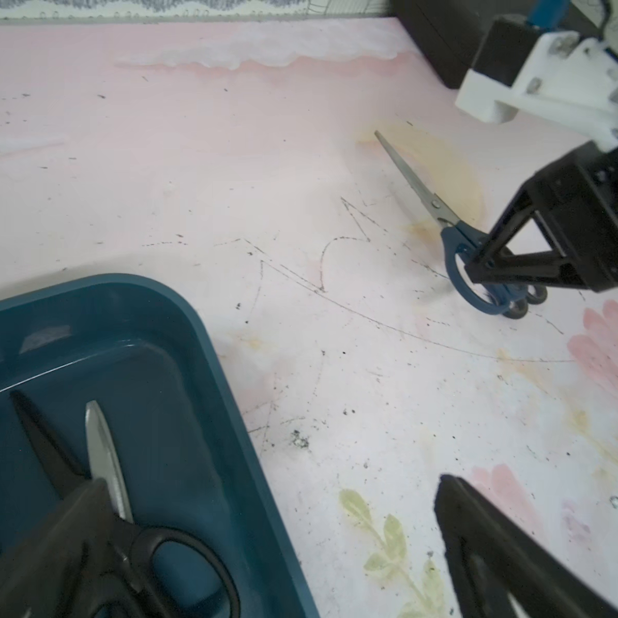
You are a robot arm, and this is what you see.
Q1. Tell me the sideways offset of the teal storage box at 125,283 relative to the end effector. Don't use digits.
A1. Eighty millimetres left

Q2. Camera view: the blue-handled scissors at 462,262 left or right of the gripper?
A2. Right

Q3. Camera-to-blue-handled scissors at 462,262 range? Don't use digits.
A3. Two hundred eighty millimetres

